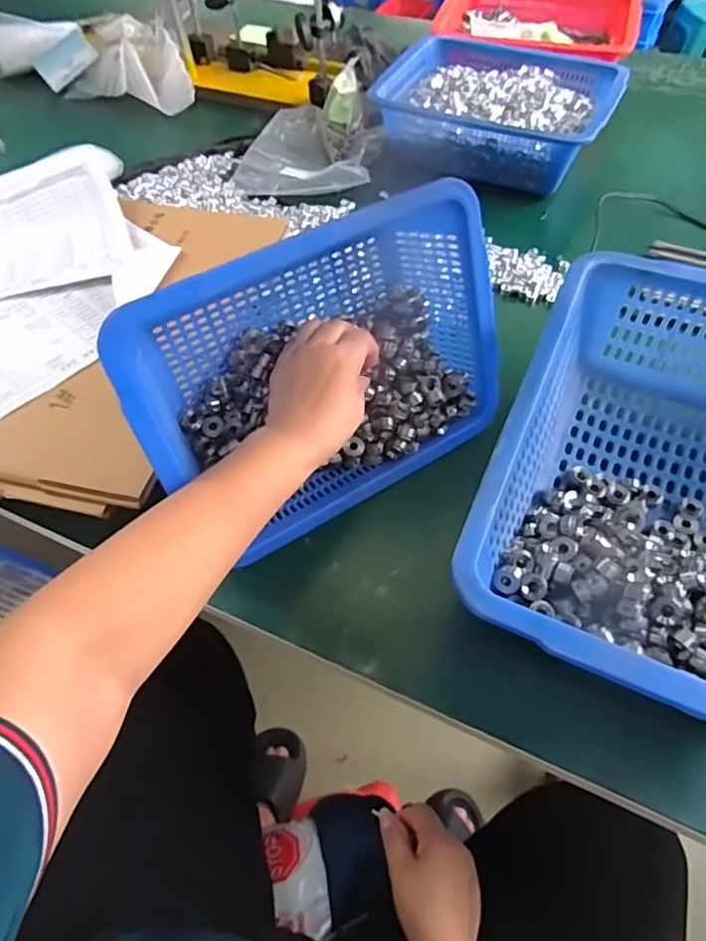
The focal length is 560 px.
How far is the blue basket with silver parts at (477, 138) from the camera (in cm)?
80.7
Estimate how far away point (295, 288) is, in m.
0.426
